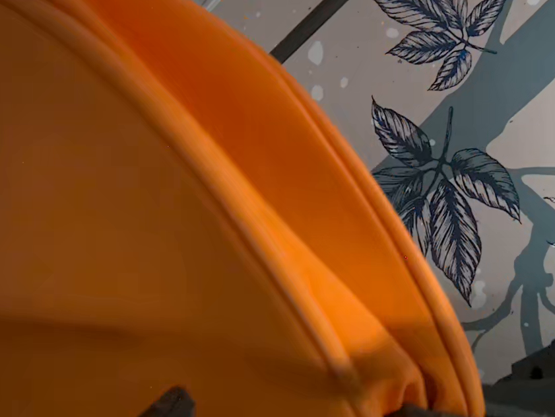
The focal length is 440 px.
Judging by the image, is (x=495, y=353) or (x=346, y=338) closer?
(x=346, y=338)

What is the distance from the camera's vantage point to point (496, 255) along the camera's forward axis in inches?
24.27

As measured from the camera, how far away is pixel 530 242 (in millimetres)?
587

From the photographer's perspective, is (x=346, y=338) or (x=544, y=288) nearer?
(x=346, y=338)

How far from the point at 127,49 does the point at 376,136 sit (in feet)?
2.022

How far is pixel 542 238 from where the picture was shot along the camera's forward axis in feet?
1.893

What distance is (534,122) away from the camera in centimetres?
55.1

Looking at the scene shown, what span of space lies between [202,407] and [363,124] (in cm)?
60.4

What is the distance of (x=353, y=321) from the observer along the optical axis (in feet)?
0.387

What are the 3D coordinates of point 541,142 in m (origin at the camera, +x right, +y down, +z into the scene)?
(0.366, -0.083, 0.551)

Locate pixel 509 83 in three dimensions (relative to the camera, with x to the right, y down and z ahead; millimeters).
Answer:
(324, -164, 560)

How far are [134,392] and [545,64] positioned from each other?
1.964 ft

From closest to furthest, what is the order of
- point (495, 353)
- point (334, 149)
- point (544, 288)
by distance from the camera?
point (334, 149), point (544, 288), point (495, 353)

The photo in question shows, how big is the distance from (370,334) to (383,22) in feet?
2.070

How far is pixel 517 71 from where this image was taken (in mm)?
551

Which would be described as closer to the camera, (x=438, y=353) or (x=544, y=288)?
(x=438, y=353)

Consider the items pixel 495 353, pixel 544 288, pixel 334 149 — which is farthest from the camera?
pixel 495 353

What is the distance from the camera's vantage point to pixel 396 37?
0.647 metres

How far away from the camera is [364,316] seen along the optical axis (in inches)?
4.71

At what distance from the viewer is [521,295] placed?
0.609 m

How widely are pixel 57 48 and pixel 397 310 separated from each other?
0.095 m

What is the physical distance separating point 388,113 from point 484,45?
0.578ft

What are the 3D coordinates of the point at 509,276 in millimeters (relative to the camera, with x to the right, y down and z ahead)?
(341, 99, 612)
